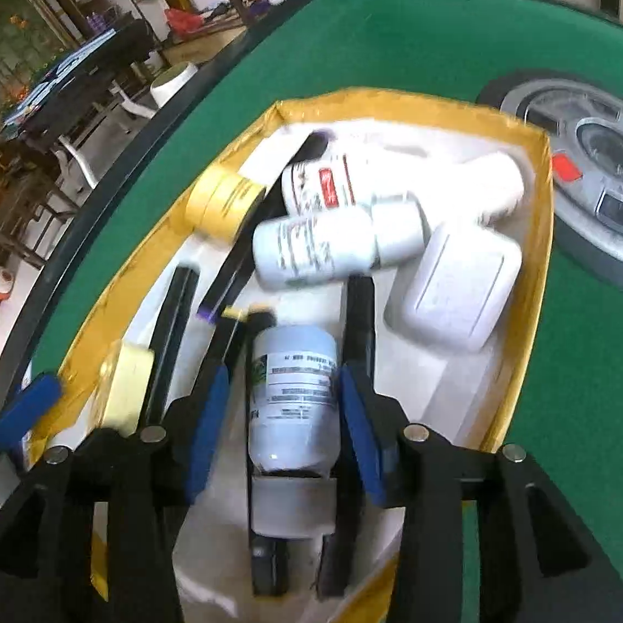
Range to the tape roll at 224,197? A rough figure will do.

approximately 18 centimetres

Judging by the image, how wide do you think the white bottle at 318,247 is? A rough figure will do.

approximately 3 centimetres

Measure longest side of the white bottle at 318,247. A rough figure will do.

approximately 8 centimetres

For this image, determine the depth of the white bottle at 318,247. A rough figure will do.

approximately 15 centimetres

